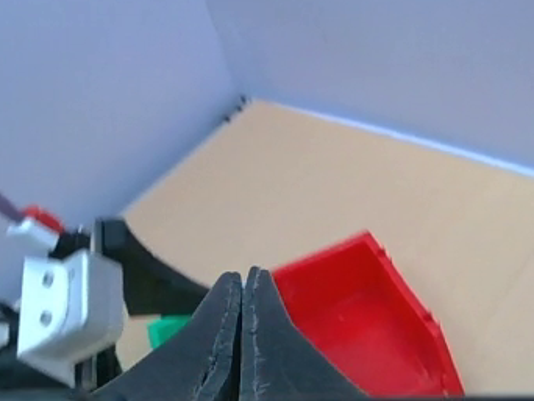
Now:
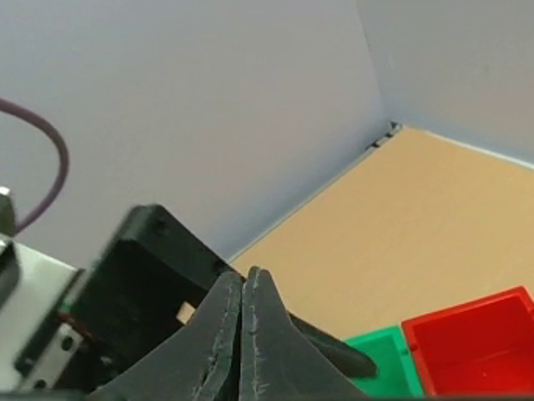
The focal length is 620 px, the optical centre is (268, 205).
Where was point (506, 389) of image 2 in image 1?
[362, 327]
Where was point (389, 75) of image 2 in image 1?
[236, 50]
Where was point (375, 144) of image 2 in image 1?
[227, 118]
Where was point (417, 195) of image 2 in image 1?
[270, 163]
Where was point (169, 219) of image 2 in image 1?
moved
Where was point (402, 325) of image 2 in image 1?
hidden
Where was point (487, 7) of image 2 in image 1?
out of view
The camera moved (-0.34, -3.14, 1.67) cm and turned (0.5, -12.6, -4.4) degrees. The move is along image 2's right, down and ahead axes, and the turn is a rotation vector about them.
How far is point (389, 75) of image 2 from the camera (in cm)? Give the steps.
Match in image 1: (236, 50)
Lens distortion: small
Corrected for the turn = (236, 50) rotated by (-0.5, 12.6, 4.4) degrees = (385, 57)
Shift in y = 57 - 75 = -18 px
Pixels from centre = 57 - 205 = -148 px
Depth = (focal length · move down - pixels from centre · move ahead) / shift = (620 · (-3.14) - (-148) · 1.67) / (-18) = (-1946.8 - (-247.16)) / (-18) = -1699.64 / (-18) = 94.4 cm
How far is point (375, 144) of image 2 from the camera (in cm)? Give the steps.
Match in image 1: (227, 118)
Lens distortion: small
Corrected for the turn = (227, 118) rotated by (-0.5, 12.6, 4.4) degrees = (371, 125)
Shift in y = 125 - 144 = -19 px
Pixels from centre = 125 - 205 = -80 px
Depth = (focal length · move down - pixels from centre · move ahead) / shift = (620 · (-3.14) - (-80) · 1.67) / (-19) = (-1946.8 - (-133.6)) / (-19) = -1813.2 / (-19) = 95.4 cm
